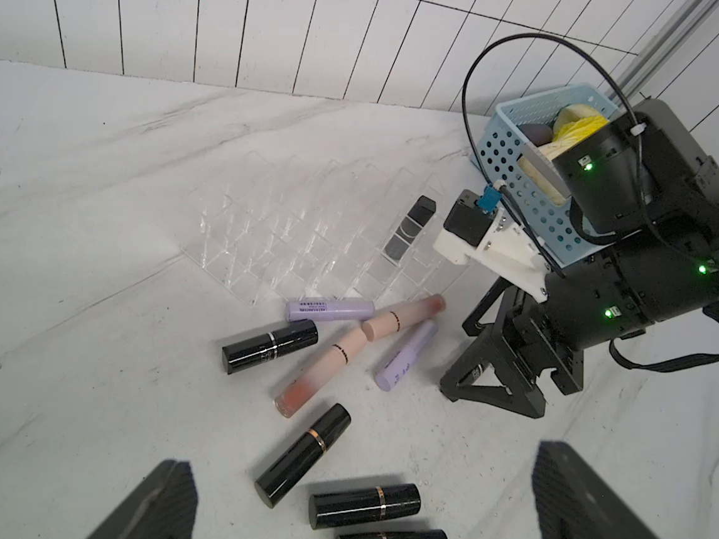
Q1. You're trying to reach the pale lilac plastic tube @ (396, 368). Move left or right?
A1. Right.

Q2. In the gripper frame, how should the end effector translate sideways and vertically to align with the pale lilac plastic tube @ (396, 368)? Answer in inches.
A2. The alignment correction needed for the pale lilac plastic tube @ (396, 368) in gripper coordinates is 1.9in to the right and 6.8in down.

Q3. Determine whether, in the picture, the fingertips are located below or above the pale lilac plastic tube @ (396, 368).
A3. The fingertips appear below the pale lilac plastic tube @ (396, 368) in the picture.

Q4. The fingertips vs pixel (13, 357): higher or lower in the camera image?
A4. In the camera image, the fingertips appear lower than pixel (13, 357).

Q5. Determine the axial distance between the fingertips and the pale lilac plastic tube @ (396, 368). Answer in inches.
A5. The pale lilac plastic tube @ (396, 368) is 8.3in ahead.

